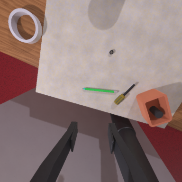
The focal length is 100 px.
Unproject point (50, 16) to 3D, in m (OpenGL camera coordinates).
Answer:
(-0.128, 0.239, -0.318)

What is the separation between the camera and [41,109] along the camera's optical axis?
69.9 cm

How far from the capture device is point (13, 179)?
342 mm

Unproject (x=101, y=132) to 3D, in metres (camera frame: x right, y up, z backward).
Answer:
(0.080, -0.315, -0.751)

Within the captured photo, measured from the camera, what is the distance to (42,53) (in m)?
0.356

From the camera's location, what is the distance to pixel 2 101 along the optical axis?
1.293 meters

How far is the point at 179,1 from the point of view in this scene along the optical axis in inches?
11.29

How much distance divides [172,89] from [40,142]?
2.080 ft

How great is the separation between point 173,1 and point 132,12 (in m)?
0.122

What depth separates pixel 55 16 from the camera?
1.043 feet

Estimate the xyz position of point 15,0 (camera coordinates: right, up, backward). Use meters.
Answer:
(-0.233, 0.281, -0.310)

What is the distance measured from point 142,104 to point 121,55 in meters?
0.187

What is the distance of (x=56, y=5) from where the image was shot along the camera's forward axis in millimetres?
308

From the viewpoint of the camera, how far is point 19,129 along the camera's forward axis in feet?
1.653

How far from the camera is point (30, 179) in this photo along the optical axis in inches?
14.04
